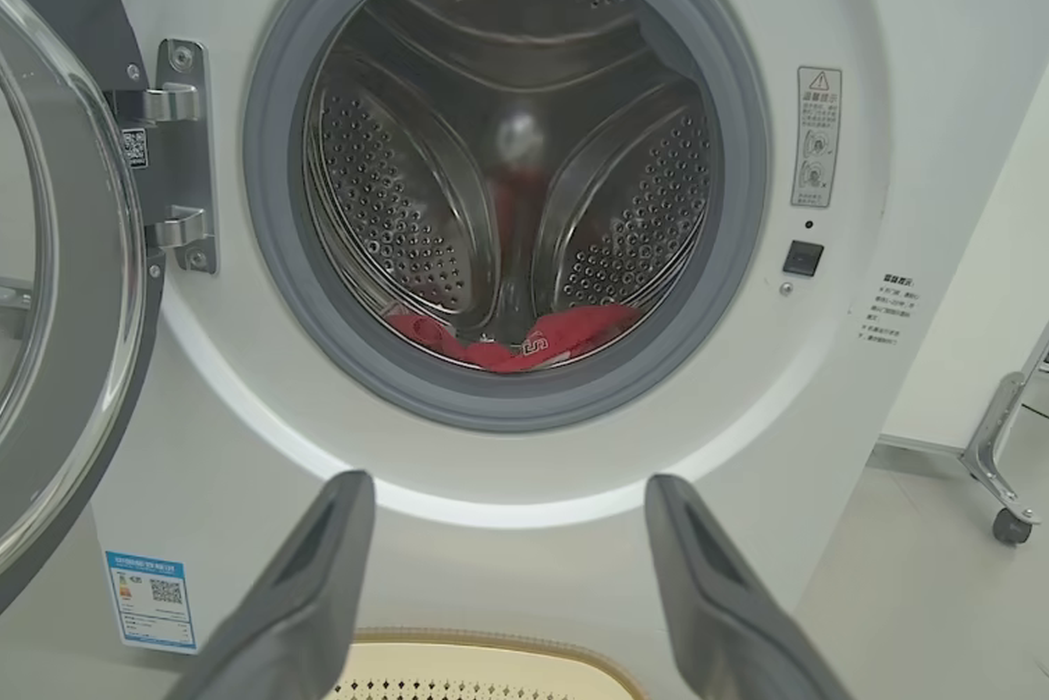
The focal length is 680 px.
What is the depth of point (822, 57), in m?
0.38
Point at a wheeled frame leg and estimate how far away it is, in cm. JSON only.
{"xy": [1017, 521], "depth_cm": 105.2}
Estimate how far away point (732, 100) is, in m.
0.39
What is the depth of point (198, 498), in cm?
52.3
